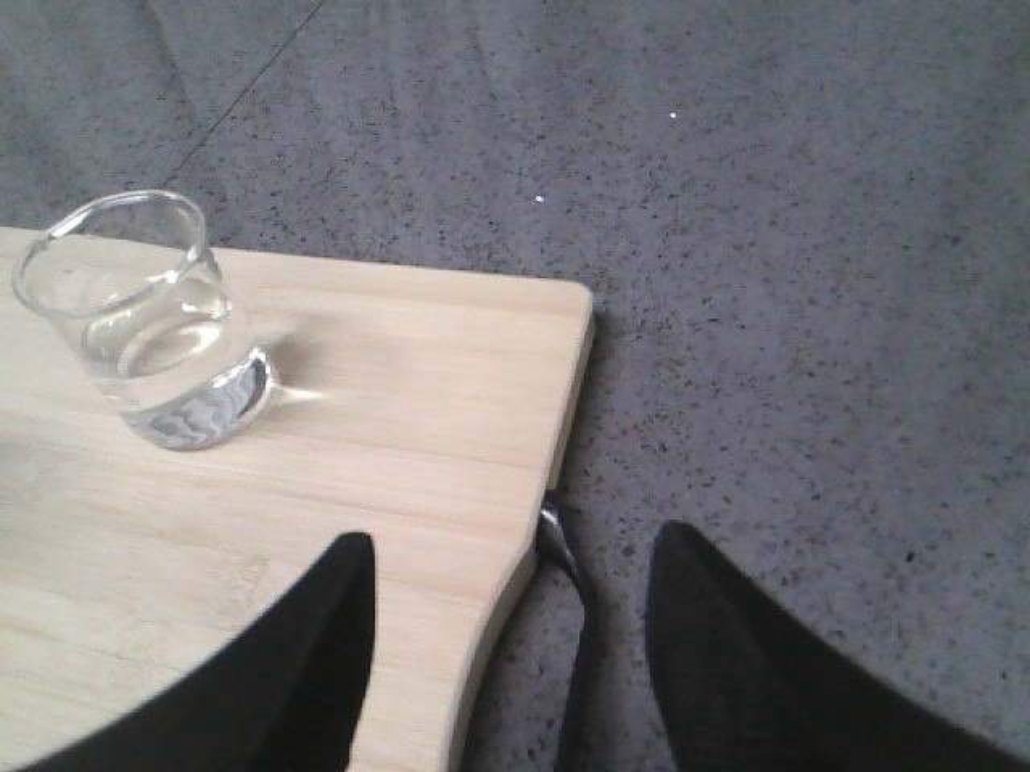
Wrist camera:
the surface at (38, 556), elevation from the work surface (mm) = 15
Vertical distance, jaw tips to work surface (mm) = 85
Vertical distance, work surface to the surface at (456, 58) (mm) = 0
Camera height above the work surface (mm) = 193
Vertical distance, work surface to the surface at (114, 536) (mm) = 16
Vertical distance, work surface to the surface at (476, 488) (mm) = 17
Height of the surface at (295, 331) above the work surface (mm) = 17
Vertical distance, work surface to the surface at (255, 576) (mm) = 16
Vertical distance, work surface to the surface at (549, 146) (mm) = 0
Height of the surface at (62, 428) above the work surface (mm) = 16
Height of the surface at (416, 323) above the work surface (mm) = 17
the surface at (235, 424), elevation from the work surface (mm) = 20
